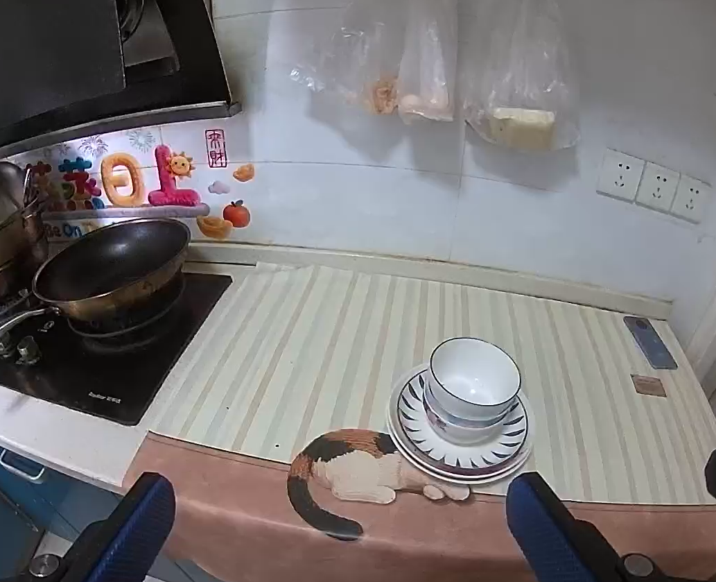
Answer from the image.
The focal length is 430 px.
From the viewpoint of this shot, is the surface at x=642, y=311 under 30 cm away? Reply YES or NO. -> NO
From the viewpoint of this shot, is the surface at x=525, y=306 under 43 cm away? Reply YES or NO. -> NO
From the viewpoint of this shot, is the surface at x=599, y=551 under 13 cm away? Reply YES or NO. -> YES
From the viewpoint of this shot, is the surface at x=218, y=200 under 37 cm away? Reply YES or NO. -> NO
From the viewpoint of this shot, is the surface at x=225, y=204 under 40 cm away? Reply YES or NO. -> NO
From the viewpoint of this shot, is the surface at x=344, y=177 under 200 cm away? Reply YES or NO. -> YES
